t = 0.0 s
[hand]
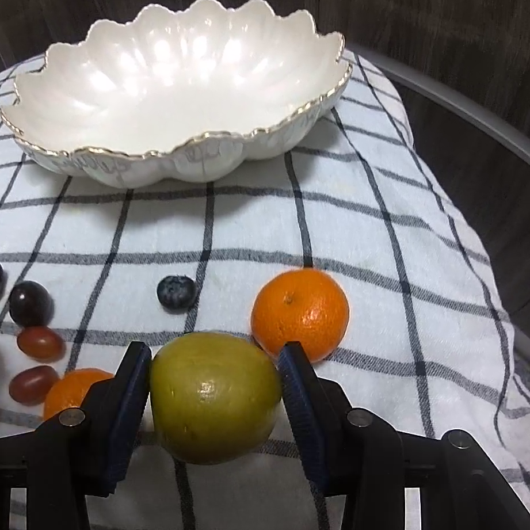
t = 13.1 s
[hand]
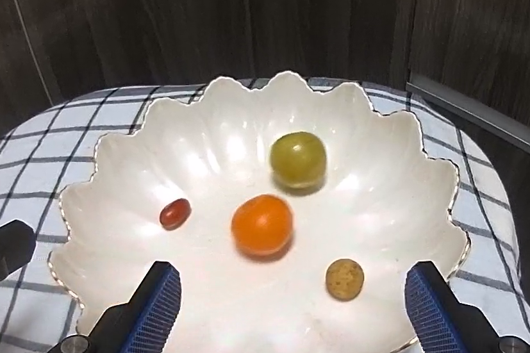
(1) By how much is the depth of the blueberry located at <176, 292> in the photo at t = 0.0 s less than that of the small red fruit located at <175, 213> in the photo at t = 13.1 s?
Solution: 123 mm.
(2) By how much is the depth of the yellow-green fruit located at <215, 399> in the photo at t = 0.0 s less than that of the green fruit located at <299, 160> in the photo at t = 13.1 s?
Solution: 220 mm.
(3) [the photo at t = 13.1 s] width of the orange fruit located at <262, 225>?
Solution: 44 mm.
